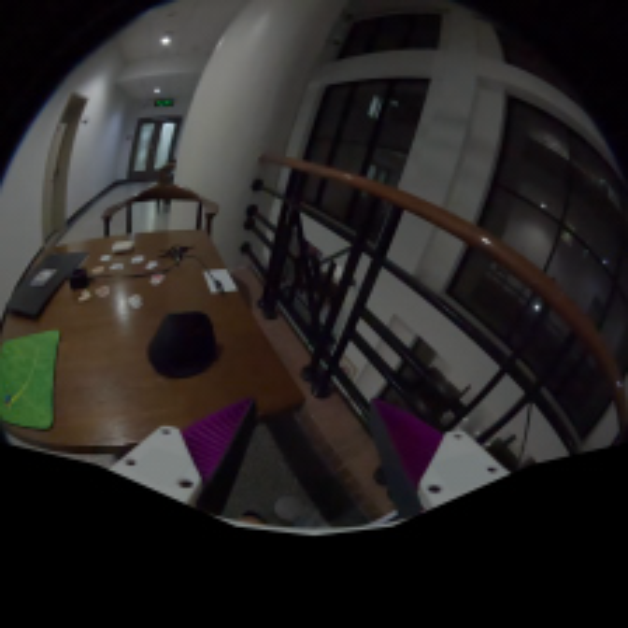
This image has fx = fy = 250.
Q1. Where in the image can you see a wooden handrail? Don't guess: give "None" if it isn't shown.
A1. 421,211

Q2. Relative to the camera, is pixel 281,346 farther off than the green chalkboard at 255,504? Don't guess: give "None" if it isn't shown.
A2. None

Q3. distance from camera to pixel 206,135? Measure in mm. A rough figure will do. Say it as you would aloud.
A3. one thousand one hundred sixty-two millimetres

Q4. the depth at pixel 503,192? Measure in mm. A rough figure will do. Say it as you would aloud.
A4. two thousand two hundred seventy millimetres

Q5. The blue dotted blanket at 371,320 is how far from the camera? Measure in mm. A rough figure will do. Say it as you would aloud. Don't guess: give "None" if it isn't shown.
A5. None

